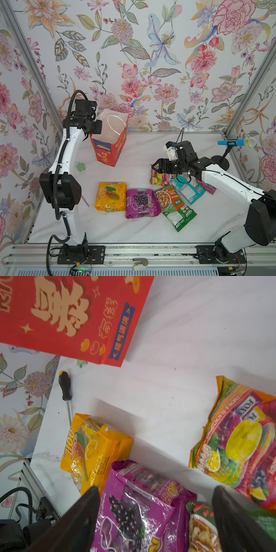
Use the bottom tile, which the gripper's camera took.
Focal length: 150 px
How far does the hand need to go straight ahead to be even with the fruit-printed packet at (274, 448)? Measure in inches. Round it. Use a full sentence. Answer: Looking down the gripper's axis, the fingertips are behind the fruit-printed packet at (274, 448) by 3 inches.
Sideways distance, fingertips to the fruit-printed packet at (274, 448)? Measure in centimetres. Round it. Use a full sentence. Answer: Laterally, the fruit-printed packet at (274, 448) lies away from the gripper tips by 13 centimetres to the right.
